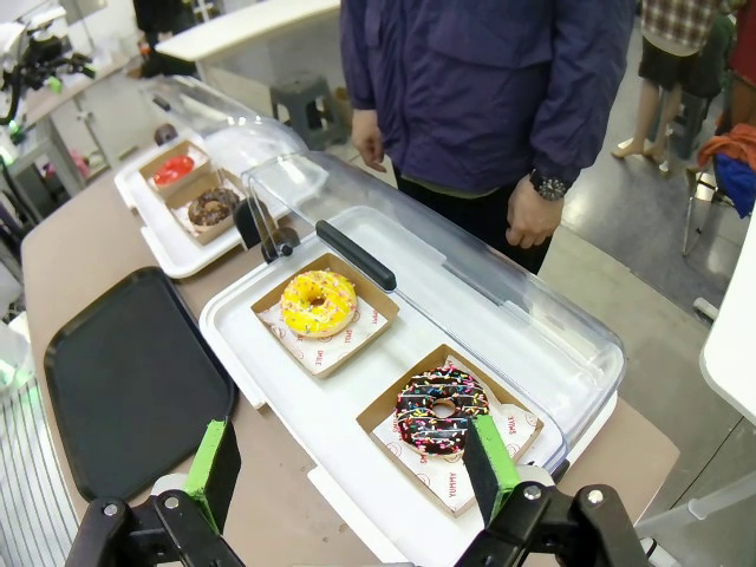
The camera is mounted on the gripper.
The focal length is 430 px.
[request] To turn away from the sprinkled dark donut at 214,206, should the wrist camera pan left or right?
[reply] right
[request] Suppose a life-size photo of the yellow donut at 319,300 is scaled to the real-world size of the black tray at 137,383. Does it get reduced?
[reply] no
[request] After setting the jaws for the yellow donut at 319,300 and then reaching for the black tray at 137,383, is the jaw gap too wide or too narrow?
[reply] too narrow
